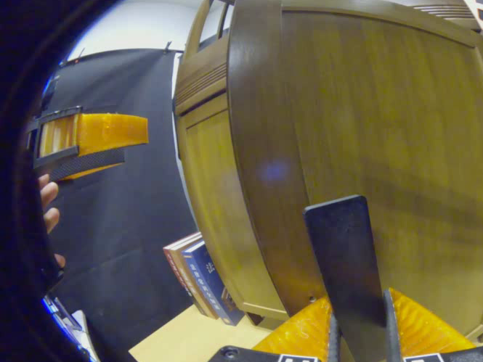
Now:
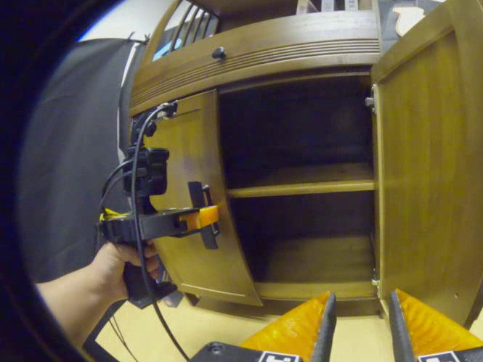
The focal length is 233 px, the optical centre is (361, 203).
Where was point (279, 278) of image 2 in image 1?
hidden
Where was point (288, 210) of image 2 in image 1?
hidden
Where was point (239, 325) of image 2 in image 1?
hidden
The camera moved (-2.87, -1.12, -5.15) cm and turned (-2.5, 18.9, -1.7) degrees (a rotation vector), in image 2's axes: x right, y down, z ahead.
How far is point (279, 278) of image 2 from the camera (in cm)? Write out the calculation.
Match in image 1: hidden, so can't triangulate
Estimated depth ~ 54.4 cm
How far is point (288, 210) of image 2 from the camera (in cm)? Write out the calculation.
Match in image 1: hidden, so can't triangulate
Estimated depth ~ 73.5 cm
